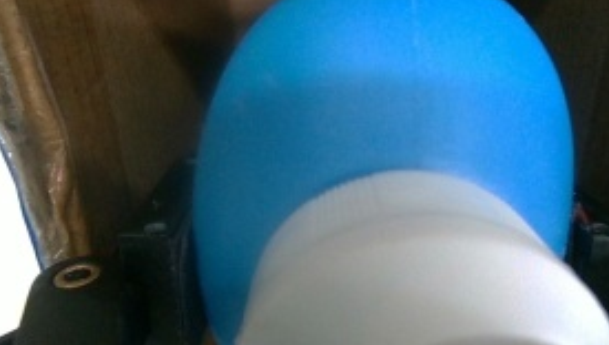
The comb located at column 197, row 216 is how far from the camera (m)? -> This photo doesn't show any comb.
Where in the image do you see a blue bottle, and how far from the camera (in m)? -> column 379, row 118, 0.066 m
For this image, determine the depth of pixel column 189, row 43. Report lengths in m. -> 0.133 m
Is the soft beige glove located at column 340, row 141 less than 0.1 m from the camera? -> I can't spot any soft beige glove.
What's the z-distance of pixel column 69, row 14 from the camera (m)? -> 0.063 m
